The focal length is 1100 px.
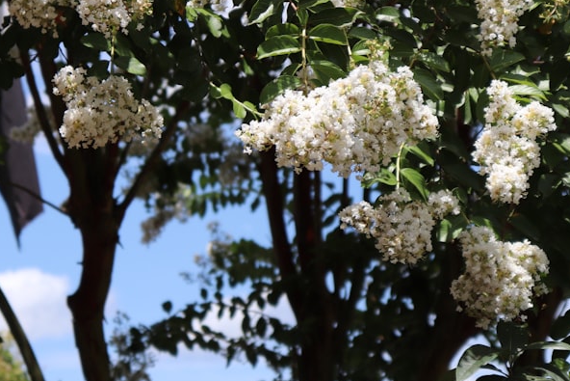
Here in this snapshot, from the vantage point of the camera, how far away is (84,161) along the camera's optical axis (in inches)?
143

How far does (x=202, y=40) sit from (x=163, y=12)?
19cm

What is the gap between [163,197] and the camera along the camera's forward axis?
16.7 feet

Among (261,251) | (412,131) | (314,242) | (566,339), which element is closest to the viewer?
(412,131)

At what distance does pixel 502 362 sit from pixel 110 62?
988mm

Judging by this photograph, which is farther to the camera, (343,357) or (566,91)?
(343,357)

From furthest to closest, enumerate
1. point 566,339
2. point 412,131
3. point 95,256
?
point 95,256 > point 566,339 > point 412,131

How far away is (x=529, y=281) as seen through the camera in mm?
2285

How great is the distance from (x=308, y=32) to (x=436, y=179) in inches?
19.5

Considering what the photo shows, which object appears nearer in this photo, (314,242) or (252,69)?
(252,69)

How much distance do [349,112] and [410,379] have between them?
237 centimetres

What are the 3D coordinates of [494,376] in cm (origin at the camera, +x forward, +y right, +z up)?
(216, 40, -36)

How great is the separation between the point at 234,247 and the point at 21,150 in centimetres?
115

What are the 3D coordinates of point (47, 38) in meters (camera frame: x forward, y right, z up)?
(2.58, -0.56, 0.36)

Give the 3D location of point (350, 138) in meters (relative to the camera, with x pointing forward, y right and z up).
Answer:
(1.92, 0.11, 0.09)

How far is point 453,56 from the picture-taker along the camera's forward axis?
243 cm

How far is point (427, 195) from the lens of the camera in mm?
2230

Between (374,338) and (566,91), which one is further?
(374,338)

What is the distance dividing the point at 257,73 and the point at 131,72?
0.72m

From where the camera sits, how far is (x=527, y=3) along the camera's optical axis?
232cm

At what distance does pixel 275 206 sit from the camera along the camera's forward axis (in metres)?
4.30

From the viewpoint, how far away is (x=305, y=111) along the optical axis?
74.8 inches

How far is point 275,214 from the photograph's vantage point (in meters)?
4.30
